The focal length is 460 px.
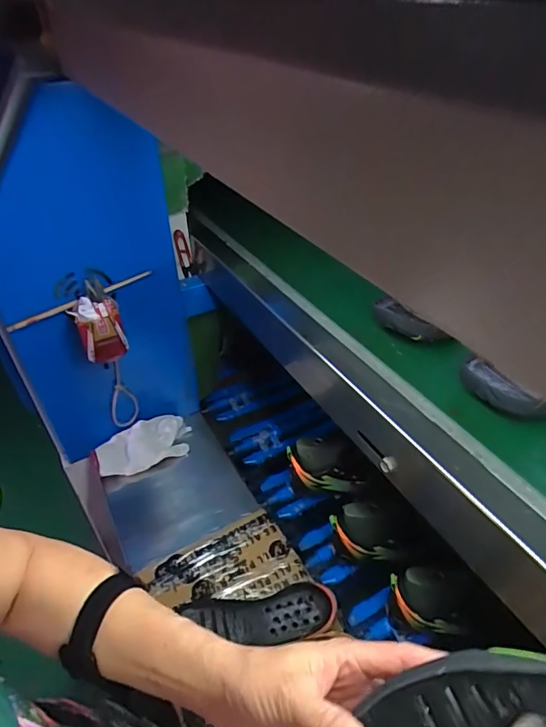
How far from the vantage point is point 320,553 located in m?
0.762

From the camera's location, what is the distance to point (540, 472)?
0.417 metres

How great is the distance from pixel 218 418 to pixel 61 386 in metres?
0.340

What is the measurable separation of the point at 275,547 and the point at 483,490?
0.437 m

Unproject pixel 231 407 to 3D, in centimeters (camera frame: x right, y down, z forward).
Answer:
(-9.5, 10.1, 103.5)

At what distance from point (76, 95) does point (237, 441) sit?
2.144 ft

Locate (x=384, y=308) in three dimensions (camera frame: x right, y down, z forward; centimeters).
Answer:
(13.1, -6.5, 53.6)

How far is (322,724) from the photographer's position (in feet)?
0.755

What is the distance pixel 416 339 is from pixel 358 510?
31.4 centimetres

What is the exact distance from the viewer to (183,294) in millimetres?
814

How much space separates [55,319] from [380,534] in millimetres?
608

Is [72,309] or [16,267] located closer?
[72,309]

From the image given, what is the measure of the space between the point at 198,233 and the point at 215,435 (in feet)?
1.466

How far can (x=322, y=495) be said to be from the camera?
850mm

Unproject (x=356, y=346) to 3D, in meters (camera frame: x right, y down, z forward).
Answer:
(0.099, -0.020, 0.537)

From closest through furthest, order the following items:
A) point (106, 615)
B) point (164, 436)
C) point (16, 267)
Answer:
point (106, 615)
point (164, 436)
point (16, 267)

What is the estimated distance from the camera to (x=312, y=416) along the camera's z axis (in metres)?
0.985

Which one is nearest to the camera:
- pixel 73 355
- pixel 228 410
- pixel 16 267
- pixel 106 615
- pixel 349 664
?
pixel 349 664

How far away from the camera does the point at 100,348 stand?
0.709m

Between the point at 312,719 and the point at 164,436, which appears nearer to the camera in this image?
the point at 312,719

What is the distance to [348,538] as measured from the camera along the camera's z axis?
71.3 cm

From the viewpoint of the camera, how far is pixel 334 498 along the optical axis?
84.5cm

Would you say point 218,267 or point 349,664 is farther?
point 218,267
